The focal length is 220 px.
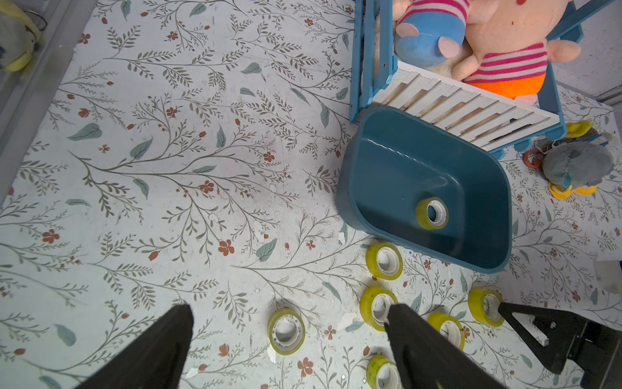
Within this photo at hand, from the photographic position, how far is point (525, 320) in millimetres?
326

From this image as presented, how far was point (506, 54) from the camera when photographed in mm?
310

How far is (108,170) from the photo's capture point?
25.6cm

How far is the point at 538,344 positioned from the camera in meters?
0.275

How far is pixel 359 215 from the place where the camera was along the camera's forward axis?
0.819 feet

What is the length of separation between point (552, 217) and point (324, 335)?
47.1cm

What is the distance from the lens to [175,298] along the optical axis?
244 millimetres

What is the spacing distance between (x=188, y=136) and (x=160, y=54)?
12.0 centimetres

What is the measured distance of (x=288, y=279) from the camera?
0.906 ft

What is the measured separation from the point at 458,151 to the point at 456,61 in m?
0.139

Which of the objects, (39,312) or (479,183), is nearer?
(39,312)

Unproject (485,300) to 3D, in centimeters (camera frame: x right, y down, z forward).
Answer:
(29.0, 15.4, 33.2)

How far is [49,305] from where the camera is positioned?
219 mm

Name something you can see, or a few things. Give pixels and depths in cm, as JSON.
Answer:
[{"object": "roll", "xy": [285, 331], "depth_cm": 26.3}]

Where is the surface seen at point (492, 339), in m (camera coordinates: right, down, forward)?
(0.293, 0.205, 0.323)

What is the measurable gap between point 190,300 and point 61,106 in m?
0.267

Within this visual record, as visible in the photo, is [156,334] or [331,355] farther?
[331,355]

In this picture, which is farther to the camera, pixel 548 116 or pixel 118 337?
pixel 548 116
